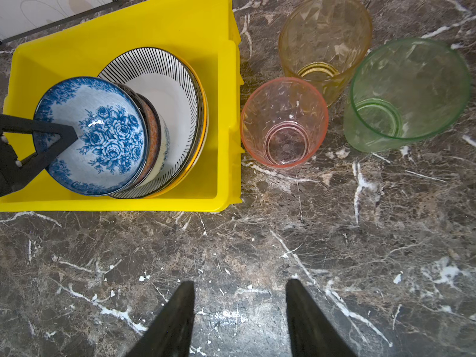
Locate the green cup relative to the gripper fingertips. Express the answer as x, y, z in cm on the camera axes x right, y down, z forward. 17.9, -13.6, 11.5
